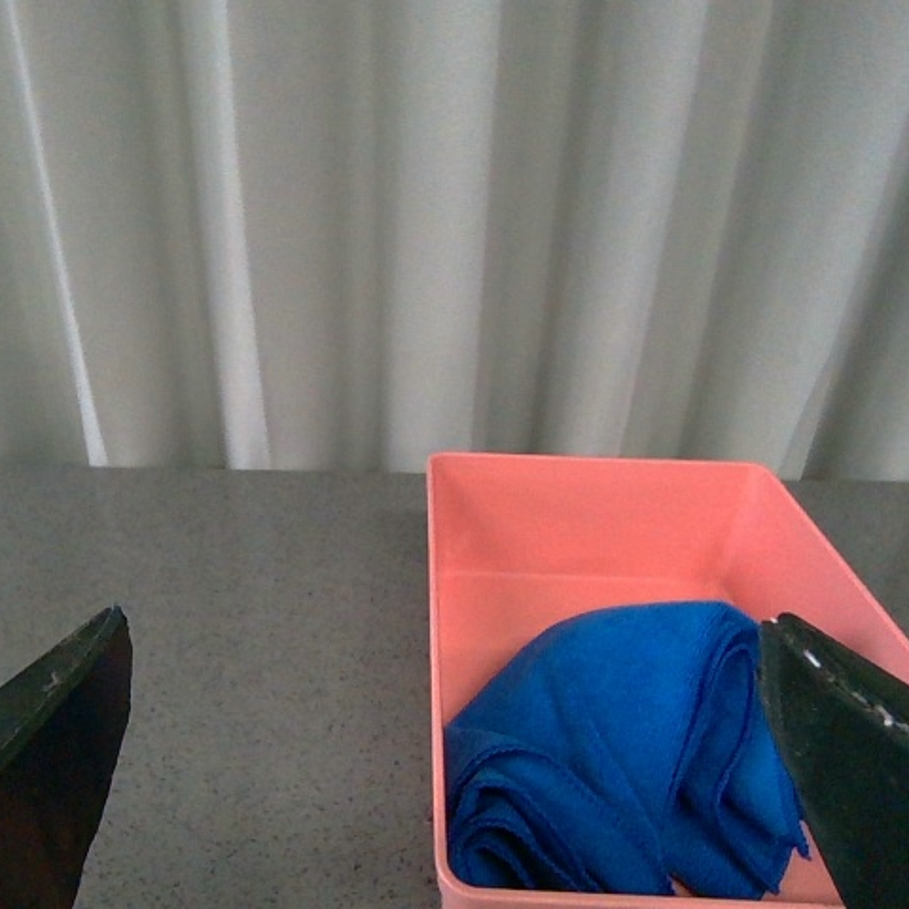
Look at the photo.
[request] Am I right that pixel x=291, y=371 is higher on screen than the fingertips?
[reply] Yes.
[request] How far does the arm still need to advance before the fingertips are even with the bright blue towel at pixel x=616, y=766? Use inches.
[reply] Still 6.0in.
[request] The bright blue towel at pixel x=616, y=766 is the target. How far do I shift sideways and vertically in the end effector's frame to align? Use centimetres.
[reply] It's 10.4cm to the right and 22.1cm down.
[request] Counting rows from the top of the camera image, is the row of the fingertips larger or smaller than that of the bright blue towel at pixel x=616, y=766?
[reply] The row number is smaller for the fingertips.
